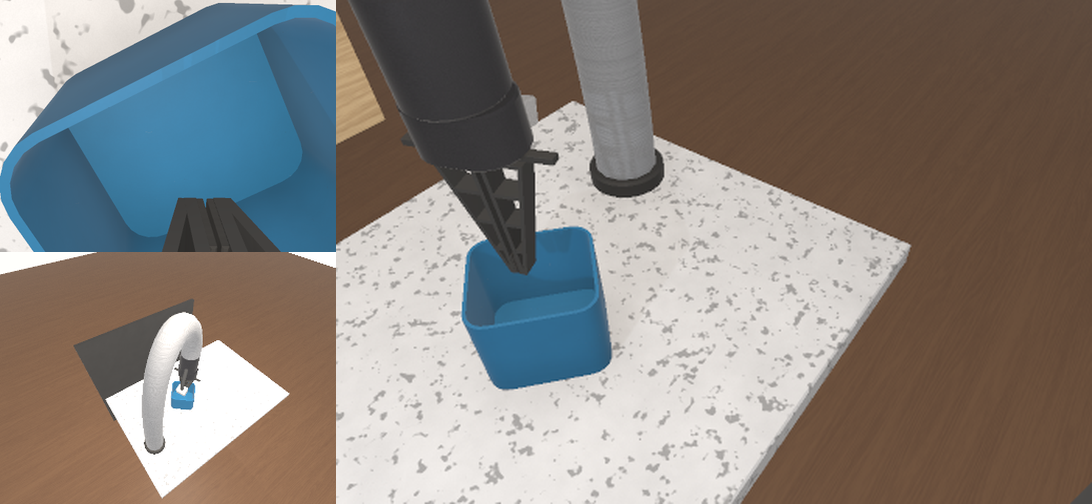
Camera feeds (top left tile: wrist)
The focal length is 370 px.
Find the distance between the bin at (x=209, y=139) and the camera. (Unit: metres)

From the viewpoint of this photo, the bin at (x=209, y=139) is 0.195 metres away.

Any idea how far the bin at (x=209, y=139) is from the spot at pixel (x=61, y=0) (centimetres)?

The spot at pixel (x=61, y=0) lies at a distance from the bin at (x=209, y=139) of about 10.0 centimetres.

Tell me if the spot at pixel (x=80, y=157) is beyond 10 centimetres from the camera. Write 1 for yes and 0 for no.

1

